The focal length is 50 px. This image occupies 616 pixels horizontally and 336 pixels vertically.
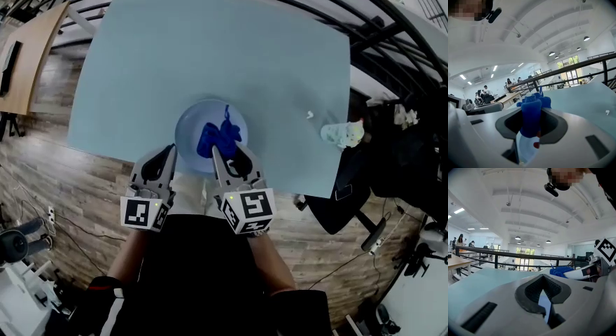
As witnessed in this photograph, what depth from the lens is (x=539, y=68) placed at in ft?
18.35

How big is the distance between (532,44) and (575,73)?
21.913 ft

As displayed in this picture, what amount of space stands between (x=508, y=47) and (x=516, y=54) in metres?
0.72

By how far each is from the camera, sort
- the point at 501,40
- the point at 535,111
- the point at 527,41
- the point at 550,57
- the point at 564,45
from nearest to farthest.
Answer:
the point at 535,111 → the point at 501,40 → the point at 527,41 → the point at 564,45 → the point at 550,57

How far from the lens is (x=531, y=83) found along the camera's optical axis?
3.85 metres

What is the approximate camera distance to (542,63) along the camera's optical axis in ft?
18.64

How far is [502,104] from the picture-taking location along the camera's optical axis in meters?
0.14

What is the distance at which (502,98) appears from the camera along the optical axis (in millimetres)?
1328

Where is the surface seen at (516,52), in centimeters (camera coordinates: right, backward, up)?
(-110.9, -292.8, 217.0)

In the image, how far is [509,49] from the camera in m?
2.53

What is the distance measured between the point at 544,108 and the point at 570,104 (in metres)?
0.41

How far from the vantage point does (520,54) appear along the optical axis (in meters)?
3.20

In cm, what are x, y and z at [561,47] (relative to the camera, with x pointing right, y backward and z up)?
(349.1, -438.6, 422.9)

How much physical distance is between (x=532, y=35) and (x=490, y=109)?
14.017ft

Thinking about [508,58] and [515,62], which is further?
[515,62]

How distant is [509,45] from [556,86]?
7788mm

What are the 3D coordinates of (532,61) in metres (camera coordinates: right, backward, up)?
(0.017, -4.152, 2.065)

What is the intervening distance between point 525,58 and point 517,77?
3.50m

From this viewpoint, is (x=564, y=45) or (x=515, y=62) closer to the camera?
(x=515, y=62)

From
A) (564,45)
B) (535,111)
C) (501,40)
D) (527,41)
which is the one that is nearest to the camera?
(535,111)

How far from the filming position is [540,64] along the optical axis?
213.59 inches

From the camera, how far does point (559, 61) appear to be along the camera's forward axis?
5.97 metres
